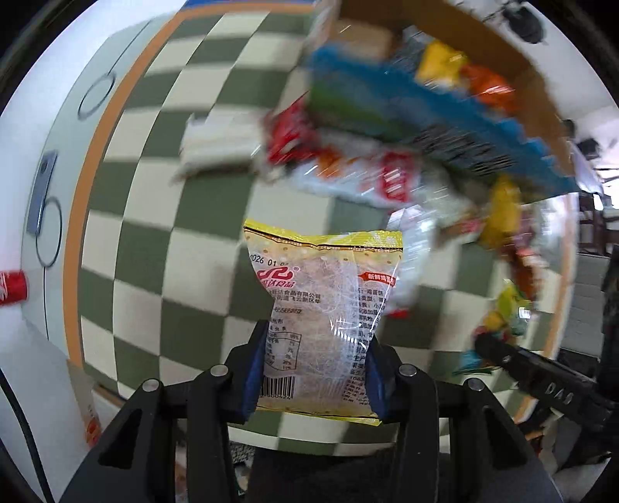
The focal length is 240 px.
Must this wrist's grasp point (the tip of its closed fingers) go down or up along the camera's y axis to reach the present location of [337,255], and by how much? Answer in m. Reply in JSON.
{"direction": "up", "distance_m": 0.039}

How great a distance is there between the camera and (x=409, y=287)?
23.9cm

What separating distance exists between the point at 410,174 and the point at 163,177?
266mm

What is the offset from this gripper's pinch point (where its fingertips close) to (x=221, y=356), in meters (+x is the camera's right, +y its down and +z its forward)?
(-0.093, 0.060, 0.091)

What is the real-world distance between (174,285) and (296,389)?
0.18 meters

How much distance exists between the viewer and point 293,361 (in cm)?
9.9

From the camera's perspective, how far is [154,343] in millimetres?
216

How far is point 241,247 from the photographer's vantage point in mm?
216

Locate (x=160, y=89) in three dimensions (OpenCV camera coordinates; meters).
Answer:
(-0.193, -0.225, 0.196)

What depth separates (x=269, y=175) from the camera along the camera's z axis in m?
0.22

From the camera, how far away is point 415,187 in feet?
0.76

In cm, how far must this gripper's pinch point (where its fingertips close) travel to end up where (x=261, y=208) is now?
13.1

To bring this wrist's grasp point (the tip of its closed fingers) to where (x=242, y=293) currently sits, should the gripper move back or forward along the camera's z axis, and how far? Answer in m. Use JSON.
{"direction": "forward", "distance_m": 0.088}

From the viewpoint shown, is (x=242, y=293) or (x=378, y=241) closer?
(x=378, y=241)

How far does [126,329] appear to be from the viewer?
0.697 feet

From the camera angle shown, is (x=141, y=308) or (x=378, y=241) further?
(x=141, y=308)

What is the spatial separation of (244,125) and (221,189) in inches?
2.81

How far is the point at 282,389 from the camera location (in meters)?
0.10

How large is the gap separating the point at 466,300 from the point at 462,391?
0.23 m

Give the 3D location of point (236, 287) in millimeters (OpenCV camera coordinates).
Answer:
(-71, 22, 218)

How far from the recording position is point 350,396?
0.313 feet

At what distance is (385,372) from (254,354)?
51 mm

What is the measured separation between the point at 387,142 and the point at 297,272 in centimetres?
19.9

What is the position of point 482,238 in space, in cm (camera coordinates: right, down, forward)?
(21.3, -3.3, 23.8)
